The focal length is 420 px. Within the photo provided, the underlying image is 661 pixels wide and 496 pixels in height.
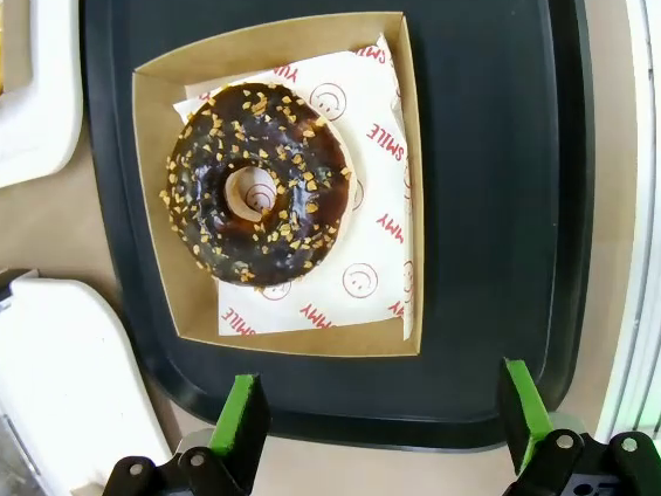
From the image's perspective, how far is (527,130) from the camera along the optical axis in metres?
0.17

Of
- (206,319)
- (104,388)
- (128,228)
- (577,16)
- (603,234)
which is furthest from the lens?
(104,388)

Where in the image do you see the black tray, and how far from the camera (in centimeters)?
(488, 174), 18.4 centimeters

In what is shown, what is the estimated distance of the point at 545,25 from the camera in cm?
15.5

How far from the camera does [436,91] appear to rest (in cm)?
17.9

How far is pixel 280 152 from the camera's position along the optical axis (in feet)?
0.55

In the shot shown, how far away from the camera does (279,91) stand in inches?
6.68

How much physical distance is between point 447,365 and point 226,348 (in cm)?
13.5

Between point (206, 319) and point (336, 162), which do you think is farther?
point (206, 319)

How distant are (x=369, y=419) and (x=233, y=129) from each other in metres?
0.18

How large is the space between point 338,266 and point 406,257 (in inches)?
1.40

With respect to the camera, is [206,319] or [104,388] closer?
[206,319]

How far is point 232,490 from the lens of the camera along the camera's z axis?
0.270 feet

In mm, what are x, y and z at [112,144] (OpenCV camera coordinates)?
(-135, -64, 233)

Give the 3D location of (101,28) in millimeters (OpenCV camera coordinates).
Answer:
(-144, -136, 212)

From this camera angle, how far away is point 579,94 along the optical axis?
0.508 feet

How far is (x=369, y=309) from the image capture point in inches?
8.28
